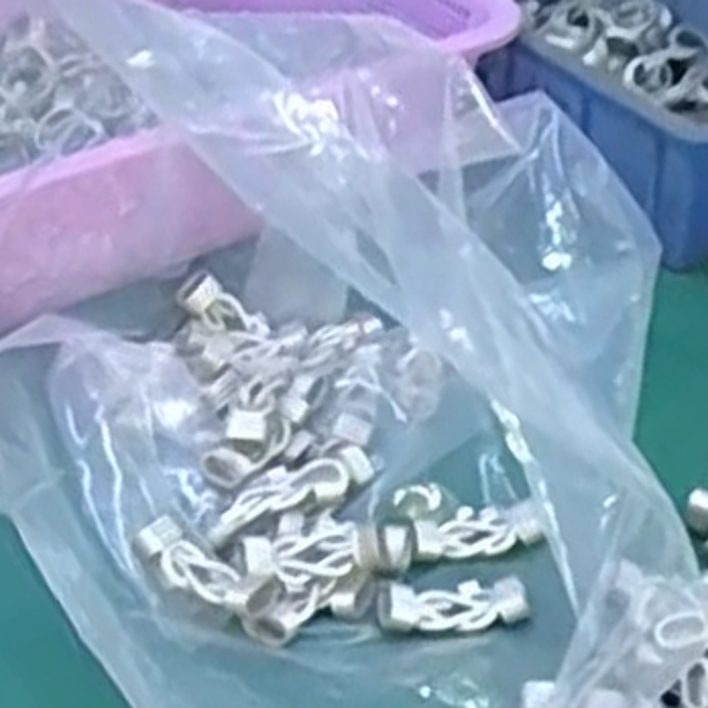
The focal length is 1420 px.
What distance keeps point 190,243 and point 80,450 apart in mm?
130

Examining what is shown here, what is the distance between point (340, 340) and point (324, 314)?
0.01 m

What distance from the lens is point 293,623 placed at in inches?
16.76

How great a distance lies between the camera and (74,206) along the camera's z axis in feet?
1.65

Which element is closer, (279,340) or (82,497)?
(82,497)

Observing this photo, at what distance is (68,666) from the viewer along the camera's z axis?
16.61 inches

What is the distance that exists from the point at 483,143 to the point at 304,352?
0.378ft

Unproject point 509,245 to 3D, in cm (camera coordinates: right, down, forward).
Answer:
(5.1, -3.5, 45.9)

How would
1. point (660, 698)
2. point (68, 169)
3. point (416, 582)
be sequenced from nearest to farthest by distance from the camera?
point (660, 698) < point (416, 582) < point (68, 169)

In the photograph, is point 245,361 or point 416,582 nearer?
point 416,582

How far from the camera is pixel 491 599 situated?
43.5 centimetres

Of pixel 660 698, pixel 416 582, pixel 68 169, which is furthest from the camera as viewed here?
pixel 68 169

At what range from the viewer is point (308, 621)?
42.7cm

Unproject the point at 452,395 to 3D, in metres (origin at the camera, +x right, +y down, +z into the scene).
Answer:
(0.035, 0.015, 0.498)

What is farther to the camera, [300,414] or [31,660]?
[300,414]

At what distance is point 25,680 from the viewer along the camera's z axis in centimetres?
41.8

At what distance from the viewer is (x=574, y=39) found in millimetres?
691

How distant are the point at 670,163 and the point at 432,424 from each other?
0.16m

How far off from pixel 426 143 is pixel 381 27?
3.8 cm

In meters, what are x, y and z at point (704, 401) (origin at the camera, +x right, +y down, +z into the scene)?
(0.129, 0.018, 0.516)

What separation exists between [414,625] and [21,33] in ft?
1.19

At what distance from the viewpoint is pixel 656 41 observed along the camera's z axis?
699mm

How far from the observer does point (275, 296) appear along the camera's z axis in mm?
537
